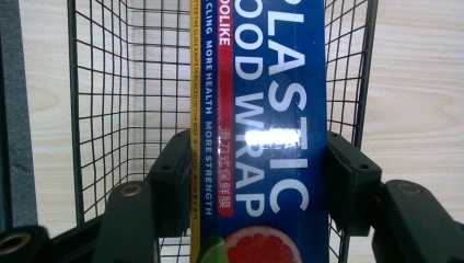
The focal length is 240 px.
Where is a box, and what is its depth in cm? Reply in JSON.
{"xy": [259, 220], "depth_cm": 6.8}
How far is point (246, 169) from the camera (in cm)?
6.8
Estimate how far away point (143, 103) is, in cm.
18.8
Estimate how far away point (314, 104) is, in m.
0.073
